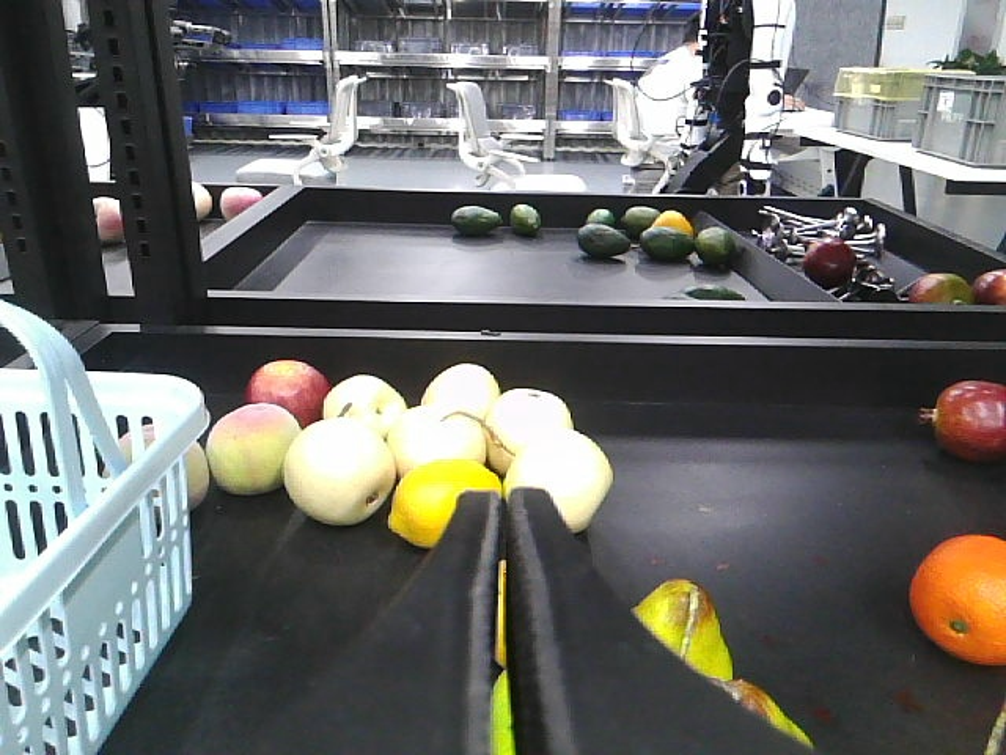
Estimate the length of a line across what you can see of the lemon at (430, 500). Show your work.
True size ≈ 8.0 cm
Endpoints: (393, 530), (478, 462)
Size in the image = √((478 - 393)² + (530 - 462)²) = 109 px
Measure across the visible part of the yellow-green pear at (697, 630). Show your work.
True size ≈ 5.8 cm
Endpoints: (655, 588), (732, 665)
Size in the image = √((732 - 655)² + (665 - 588)²) = 109 px
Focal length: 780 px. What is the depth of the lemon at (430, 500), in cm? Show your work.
Depth = focal length · true size / size in the image = 780 · 8.0 / 109 = 57.2 cm
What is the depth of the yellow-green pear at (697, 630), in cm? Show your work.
Depth = focal length · true size / size in the image = 780 · 5.8 / 109 = 41.5 cm
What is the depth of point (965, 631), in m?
0.462
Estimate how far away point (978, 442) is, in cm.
68.9
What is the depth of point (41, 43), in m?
0.783
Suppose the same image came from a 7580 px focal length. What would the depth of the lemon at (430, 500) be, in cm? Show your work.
Depth = focal length · true size / size in the image = 7580 · 8.0 / 109 = 556.3 cm
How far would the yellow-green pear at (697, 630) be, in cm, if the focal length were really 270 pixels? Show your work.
Depth = focal length · true size / size in the image = 270 · 5.8 / 109 = 14.4 cm
